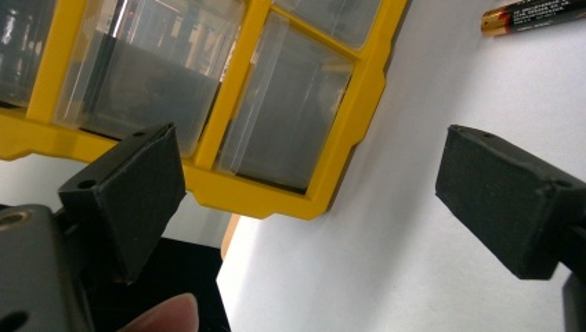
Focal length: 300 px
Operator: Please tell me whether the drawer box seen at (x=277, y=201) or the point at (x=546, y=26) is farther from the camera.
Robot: the drawer box seen at (x=277, y=201)
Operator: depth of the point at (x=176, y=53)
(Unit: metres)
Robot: roughly 0.190 m
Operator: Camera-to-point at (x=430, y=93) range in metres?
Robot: roughly 0.200 m
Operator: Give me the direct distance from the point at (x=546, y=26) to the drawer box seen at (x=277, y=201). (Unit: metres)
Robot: roughly 0.187 m
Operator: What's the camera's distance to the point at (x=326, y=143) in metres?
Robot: roughly 0.246 m
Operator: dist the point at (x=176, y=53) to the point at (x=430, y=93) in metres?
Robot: roughly 0.168 m
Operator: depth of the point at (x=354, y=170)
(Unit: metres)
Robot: roughly 0.246 m
